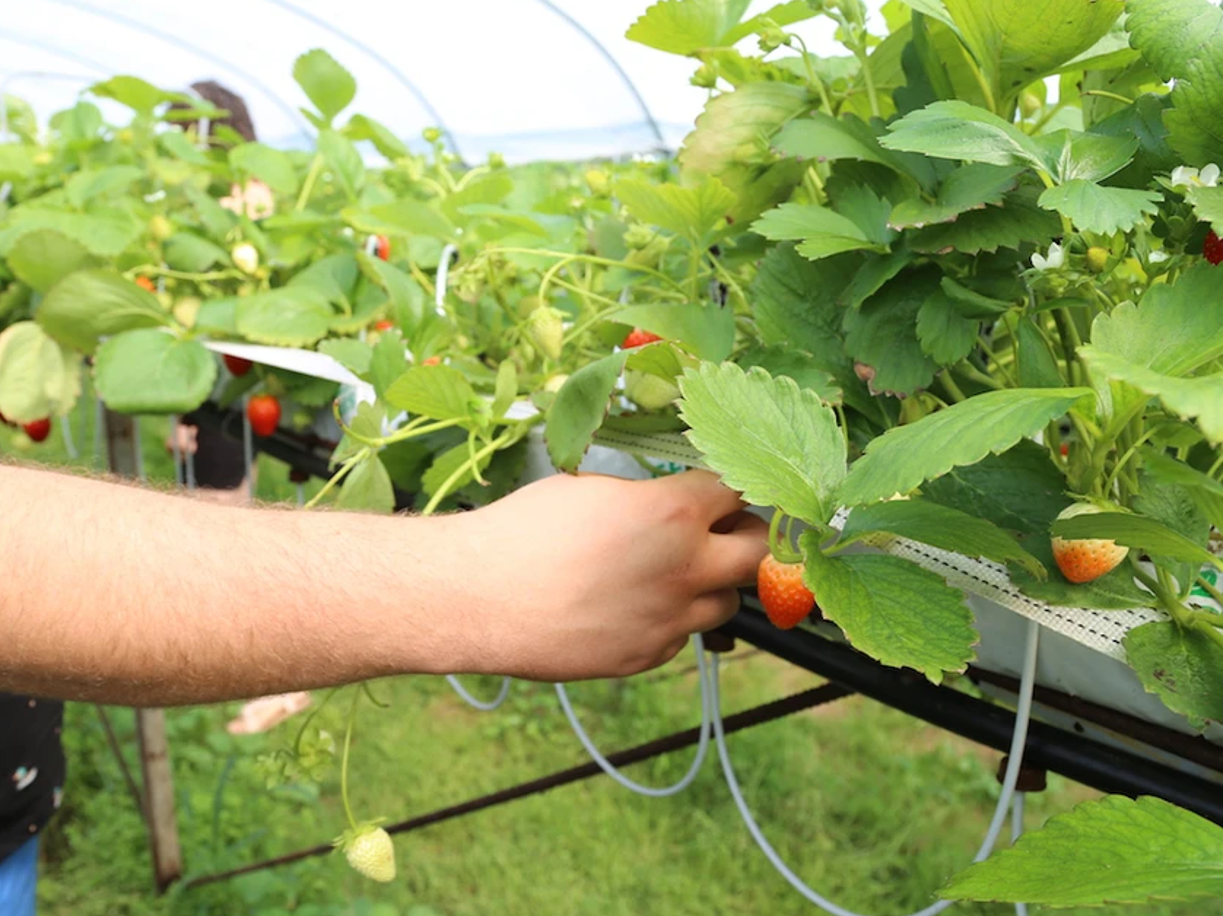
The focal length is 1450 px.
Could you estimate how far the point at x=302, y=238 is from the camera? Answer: 133.3 cm
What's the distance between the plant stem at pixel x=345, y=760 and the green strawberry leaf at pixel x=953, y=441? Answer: 46.4 cm
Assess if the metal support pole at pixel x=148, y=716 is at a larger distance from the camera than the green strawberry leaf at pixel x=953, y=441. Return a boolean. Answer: true
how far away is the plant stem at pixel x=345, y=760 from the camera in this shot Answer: 88.4 cm
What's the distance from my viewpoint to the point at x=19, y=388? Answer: 135.9 cm
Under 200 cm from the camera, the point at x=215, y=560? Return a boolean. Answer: true
